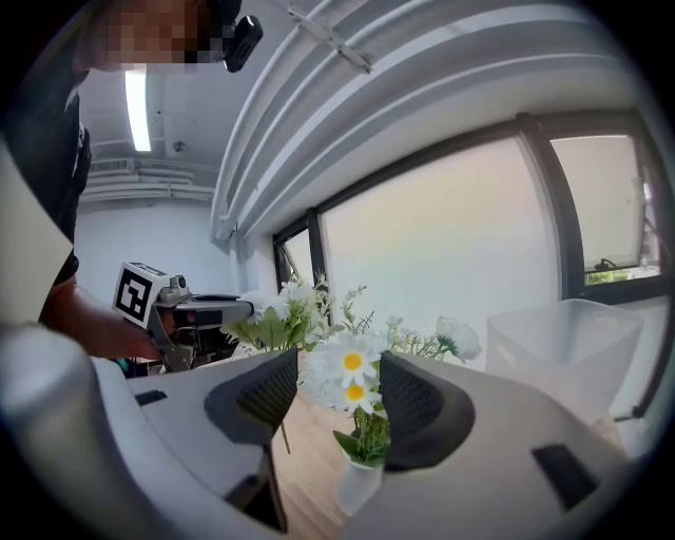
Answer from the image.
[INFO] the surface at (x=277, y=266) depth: 2.08 metres.
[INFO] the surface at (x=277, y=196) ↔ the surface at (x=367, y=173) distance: 0.83 metres.
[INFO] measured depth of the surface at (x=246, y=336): 0.20 metres.
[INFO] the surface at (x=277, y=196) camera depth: 1.31 metres.
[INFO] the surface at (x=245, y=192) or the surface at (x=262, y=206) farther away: The surface at (x=262, y=206).
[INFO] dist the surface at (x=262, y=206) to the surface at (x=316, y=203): 0.68 metres.
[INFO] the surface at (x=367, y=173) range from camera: 0.94 metres.
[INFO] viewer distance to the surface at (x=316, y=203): 1.30 metres.
